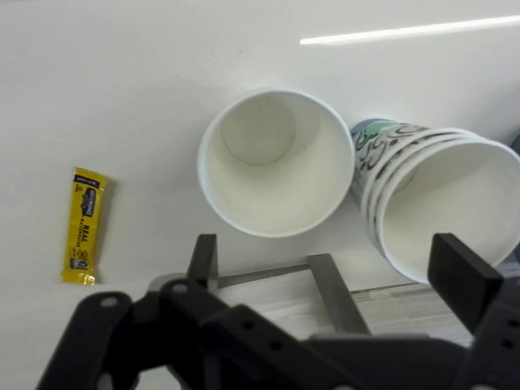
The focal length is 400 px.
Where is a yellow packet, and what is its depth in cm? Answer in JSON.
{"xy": [88, 180], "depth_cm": 32.5}
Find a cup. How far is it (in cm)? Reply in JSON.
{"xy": [276, 152], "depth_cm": 32.6}
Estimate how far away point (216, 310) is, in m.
0.100
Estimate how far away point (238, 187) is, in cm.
29.0
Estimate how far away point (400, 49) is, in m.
0.309
